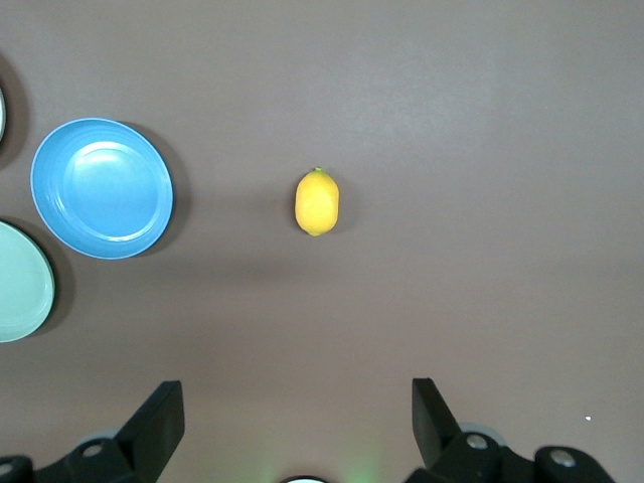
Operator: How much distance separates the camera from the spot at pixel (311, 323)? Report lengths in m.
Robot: 0.620 meters
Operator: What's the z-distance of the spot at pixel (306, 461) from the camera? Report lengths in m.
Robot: 0.681 meters
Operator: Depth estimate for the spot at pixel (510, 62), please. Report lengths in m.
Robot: 0.529 meters
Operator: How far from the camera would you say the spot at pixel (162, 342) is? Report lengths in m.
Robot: 0.631 meters
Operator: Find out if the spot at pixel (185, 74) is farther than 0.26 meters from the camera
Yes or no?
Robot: Yes
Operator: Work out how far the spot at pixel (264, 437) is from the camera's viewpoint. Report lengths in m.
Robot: 0.670 meters
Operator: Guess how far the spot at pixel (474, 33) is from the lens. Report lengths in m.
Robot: 0.521 meters
